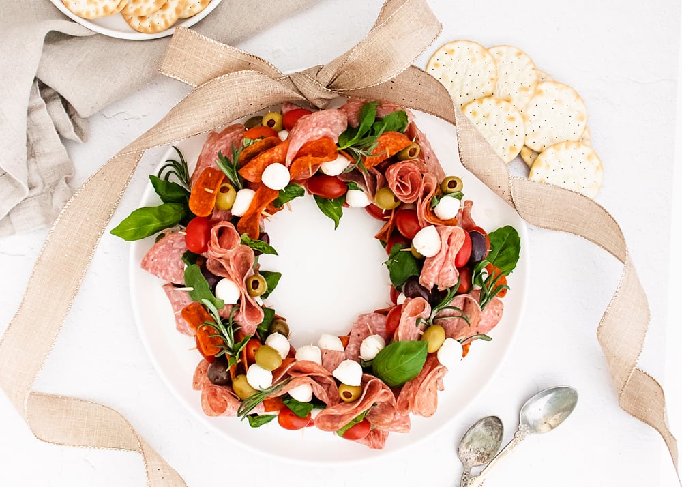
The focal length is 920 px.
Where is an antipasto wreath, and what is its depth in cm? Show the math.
Pixel: (240, 288)
Edges: (153, 184), (488, 340)
Span in the image = sqrt((488 - 153)^2 + (340 - 184)^2) = 370 px
Real span ≈ 30.8 cm
Depth = focal length * real span / span in the image = 920 * 30.8 / 370 = 76.6 cm
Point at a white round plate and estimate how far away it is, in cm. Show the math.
Pixel: (331, 306)
Edges: (149, 350), (528, 260)
Span in the image = sqrt((528 - 149)^2 + (350 - 260)^2) = 390 px
Real span ≈ 34.7 cm
Depth = focal length * real span / span in the image = 920 * 34.7 / 390 = 81.9 cm
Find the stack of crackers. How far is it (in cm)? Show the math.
Pixel: (522, 112)
Edges: (444, 44), (601, 182)
Span in the image = sqrt((601 - 444)^2 + (182 - 44)^2) = 209 px
Real span ≈ 19.2 cm
Depth = focal length * real span / span in the image = 920 * 19.2 / 209 = 84.5 cm
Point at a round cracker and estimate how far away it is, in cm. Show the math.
Pixel: (569, 168)
Edges: (535, 160), (603, 174)
Span in the image = sqrt((603 - 535)^2 + (174 - 160)^2) = 69 px
Real span ≈ 6.4 cm
Depth = focal length * real span / span in the image = 920 * 6.4 / 69 = 85.3 cm
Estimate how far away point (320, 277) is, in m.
0.819
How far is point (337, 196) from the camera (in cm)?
77.3
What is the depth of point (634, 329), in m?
0.820
